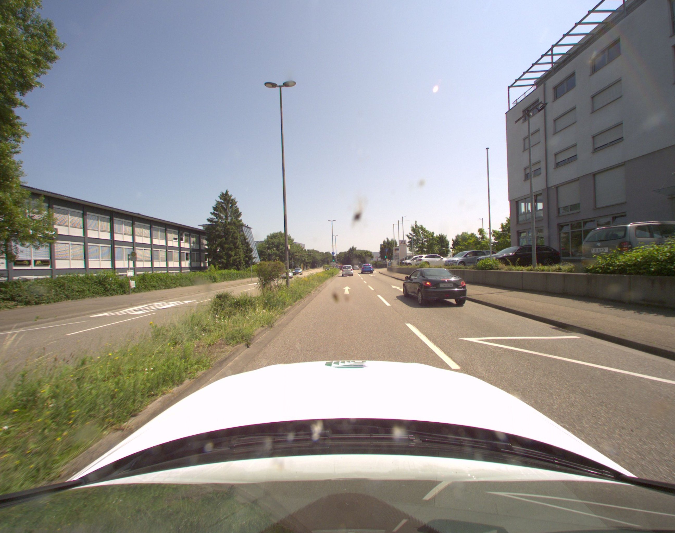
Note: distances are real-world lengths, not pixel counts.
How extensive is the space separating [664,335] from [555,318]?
179 cm

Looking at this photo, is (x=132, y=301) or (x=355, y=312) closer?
(x=355, y=312)

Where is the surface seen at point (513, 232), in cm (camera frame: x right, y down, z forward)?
(1847, -350, 2729)

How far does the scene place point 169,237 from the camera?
42.7m

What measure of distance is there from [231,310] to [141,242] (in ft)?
133

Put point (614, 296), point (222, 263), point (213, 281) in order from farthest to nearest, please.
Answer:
point (222, 263)
point (213, 281)
point (614, 296)

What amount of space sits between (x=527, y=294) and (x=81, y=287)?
24162mm

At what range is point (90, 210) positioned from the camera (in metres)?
29.3

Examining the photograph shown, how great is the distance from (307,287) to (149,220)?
38551 mm

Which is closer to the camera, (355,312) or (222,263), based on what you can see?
(355,312)

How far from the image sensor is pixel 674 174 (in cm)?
1489

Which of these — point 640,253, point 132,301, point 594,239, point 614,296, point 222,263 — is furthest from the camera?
point 222,263

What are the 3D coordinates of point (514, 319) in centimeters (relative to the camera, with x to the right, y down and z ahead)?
(466, 145, 682)

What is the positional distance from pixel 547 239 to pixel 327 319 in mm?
25456

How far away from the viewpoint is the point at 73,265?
27.3 metres

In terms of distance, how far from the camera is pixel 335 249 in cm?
4900

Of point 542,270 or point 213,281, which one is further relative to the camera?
point 213,281

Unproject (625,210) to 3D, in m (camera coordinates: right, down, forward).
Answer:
(19.44, -3.66, 17.32)

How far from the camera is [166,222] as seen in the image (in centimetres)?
4086

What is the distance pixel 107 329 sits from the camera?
7.19m

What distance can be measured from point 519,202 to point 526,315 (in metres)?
24.9

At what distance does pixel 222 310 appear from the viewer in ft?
21.7

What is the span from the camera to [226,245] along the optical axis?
4823cm
